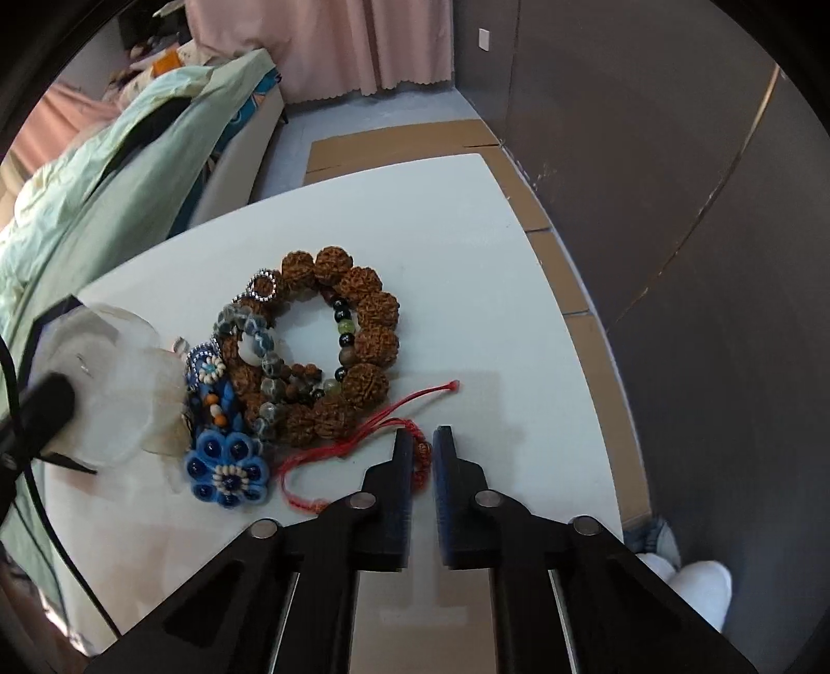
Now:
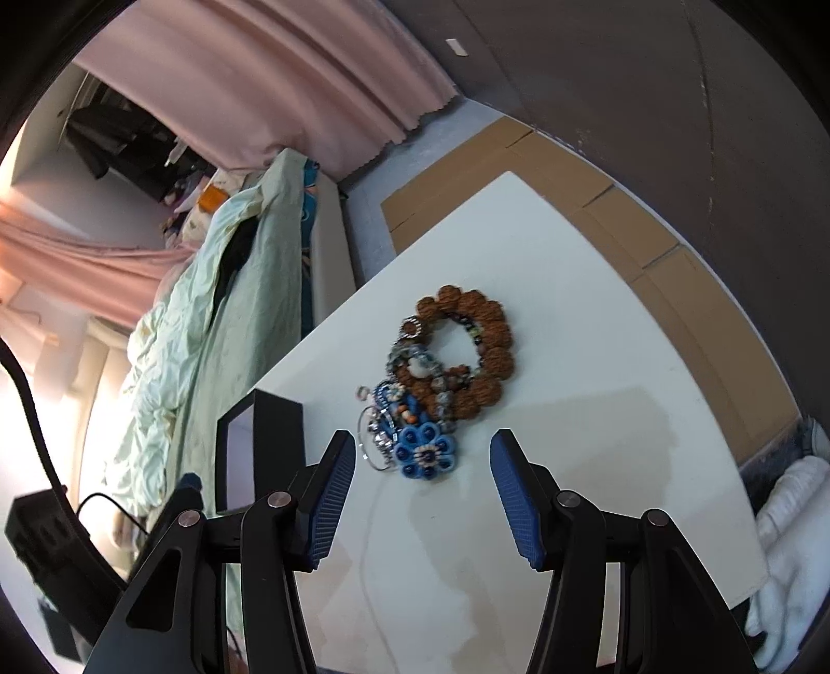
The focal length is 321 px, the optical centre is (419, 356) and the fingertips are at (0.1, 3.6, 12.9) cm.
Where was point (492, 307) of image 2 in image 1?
[385, 303]
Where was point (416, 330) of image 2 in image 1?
[270, 291]
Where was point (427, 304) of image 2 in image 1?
[297, 261]
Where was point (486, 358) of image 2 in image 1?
[349, 374]
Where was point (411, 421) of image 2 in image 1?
[219, 422]
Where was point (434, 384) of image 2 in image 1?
[263, 385]
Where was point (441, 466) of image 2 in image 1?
[247, 497]
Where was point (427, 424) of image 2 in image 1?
[239, 435]
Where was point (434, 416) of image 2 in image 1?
[252, 427]
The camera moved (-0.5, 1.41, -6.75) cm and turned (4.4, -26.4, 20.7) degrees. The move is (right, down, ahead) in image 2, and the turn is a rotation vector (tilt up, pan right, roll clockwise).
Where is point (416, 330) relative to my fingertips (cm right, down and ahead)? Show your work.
In image 1: (270, 291)
Lens distortion: small
Corrected for the turn = (270, 291) rotated by (-4.4, 26.4, -20.7) degrees = (418, 347)
Shift in y = 347 − 330 = 17 px
Pixels from centre = 347 − 356 = -9 px
Depth = (focal length × move down − pixels from centre × move ahead) / shift = (321 × 1.41 − (-9) × (-6.75)) / 17 = (452.61 − 60.75) / 17 = 391.86 / 17 = 23.1 cm
Right of the camera = (x − centre x) × depth / focal length = (416 − 419) × 23.1 / 321 = -0.2 cm
Down from the camera = (y − centre y) × depth / focal length = (330 − 356) × 23.1 / 321 = -1.9 cm
From the fingertips = (right, down, depth) − fingertips = (-0.2, -1.9, 23.1) − (0.1, 3.6, 12.9) = (-0.3, -5.5, 10.2) cm
Is that point where the fingertips would close? no
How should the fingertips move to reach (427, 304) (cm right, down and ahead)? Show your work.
In image 1: (297, 261)
Lens distortion: small
Corrected for the turn = (297, 261) rotated by (-4.4, 26.4, -20.7) degrees = (429, 313)
Shift in y = 313 − 304 = 9 px, too small to triangulate
Depth by eye ≈ 22.1 cm
Right of the camera = (x − centre x) × depth / focal length = (427 − 419) × 22.1 / 321 = 0.6 cm
Down from the camera = (y − centre y) × depth / focal length = (304 − 356) × 22.1 / 321 = -3.6 cm
From the fingertips = (right, down, depth) − fingertips = (0.6, -3.6, 22.1) − (0.1, 3.6, 12.9) = (0.5, -7.2, 9.2) cm
Is that point where the fingertips would close? no
